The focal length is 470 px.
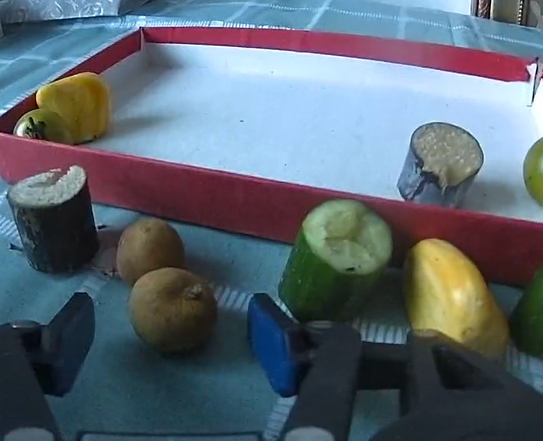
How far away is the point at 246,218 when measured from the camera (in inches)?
7.86

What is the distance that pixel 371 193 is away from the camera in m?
0.234

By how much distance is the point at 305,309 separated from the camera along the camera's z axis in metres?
0.169

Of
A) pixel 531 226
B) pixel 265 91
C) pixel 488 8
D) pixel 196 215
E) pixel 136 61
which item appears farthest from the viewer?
pixel 488 8

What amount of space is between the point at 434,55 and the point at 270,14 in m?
0.241

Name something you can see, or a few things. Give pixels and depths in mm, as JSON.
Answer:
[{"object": "red tray", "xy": [250, 201], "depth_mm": 192}, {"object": "brown fruit", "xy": [172, 309], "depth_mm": 150}]

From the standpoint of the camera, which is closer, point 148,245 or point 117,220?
point 148,245

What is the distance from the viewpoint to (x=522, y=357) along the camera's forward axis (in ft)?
0.514

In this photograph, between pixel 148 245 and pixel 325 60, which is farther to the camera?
pixel 325 60

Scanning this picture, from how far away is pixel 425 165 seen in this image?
0.654 ft

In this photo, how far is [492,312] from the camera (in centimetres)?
14.0

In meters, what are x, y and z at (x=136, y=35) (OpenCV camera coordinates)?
(-0.105, -0.149, 0.352)

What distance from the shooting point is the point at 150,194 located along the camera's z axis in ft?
0.678

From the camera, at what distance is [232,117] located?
292mm

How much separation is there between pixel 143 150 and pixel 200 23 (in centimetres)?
25.8

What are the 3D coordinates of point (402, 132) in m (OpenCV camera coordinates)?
(0.080, -0.051, 0.277)

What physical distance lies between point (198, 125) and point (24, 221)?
138 millimetres

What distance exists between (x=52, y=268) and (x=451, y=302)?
15.4 cm
